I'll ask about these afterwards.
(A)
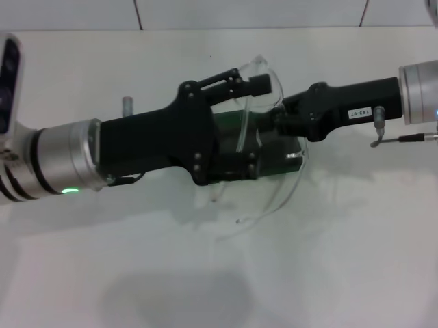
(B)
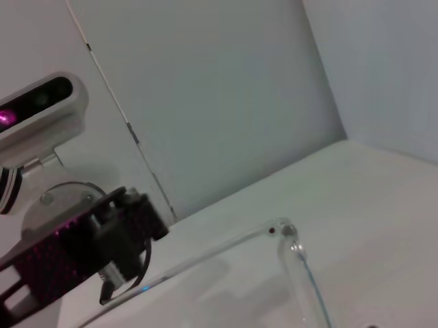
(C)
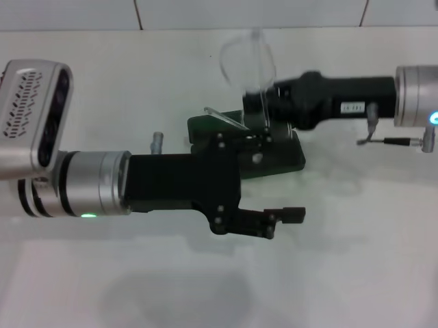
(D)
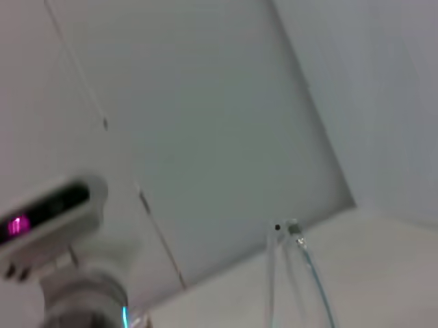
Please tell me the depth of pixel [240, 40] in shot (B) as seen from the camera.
70.5 centimeters
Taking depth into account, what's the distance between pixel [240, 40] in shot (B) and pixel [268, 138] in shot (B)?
18.3 centimeters
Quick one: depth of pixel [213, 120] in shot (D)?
72.0 centimeters
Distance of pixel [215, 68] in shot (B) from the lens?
70.4 centimeters
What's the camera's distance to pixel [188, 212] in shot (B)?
75.8 centimeters
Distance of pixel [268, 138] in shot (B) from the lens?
77.2 centimeters
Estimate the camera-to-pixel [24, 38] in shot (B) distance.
60.6 centimeters
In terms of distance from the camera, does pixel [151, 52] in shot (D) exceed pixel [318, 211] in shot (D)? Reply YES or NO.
NO
